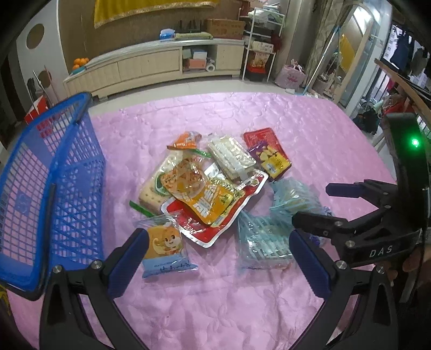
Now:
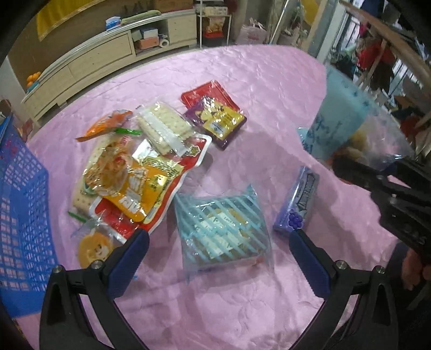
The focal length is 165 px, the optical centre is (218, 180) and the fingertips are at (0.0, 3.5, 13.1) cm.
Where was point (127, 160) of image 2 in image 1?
[203, 175]
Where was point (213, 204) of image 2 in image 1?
[270, 220]
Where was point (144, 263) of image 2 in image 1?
[202, 257]
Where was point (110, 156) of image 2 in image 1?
[188, 169]
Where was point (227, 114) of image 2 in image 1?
[278, 159]
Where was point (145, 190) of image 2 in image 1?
[216, 202]
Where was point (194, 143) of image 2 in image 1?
[254, 176]
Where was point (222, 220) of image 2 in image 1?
[273, 232]
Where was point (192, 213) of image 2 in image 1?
[255, 224]
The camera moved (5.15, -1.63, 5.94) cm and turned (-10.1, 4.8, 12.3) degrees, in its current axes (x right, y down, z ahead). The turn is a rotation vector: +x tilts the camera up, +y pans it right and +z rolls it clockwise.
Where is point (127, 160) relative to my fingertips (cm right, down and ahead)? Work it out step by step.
In image 1: (203, 175)
Lens distortion: too large to triangulate
Depth by eye ≈ 15.3 cm
Right of the camera ≈ -9.5 cm
Down from the camera ≈ -2.2 cm
Offset = (right, down, depth) − fingertips = (-9.5, -2.2, 15.3) − (0.0, 3.5, 13.1) = (-9.5, -5.7, 2.2) cm
If I closed now, would that point be between the fingertips? no
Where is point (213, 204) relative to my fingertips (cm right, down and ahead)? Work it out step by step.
In image 1: (270, 220)
Lens distortion: too large to triangulate
Depth by eye ≈ 12.3 cm
Right of the camera = (x − centre x) × depth ÷ focal length = (213 − 218) × 12.3 ÷ 165 = -0.4 cm
Down from the camera = (y − centre y) × depth ÷ focal length = (204 − 180) × 12.3 ÷ 165 = 1.8 cm
Offset = (right, down, depth) − fingertips = (-0.4, 1.8, 12.3) − (0.0, 3.5, 13.1) = (-0.4, -1.7, -0.8) cm
If I closed now, would that point be between the fingertips? no
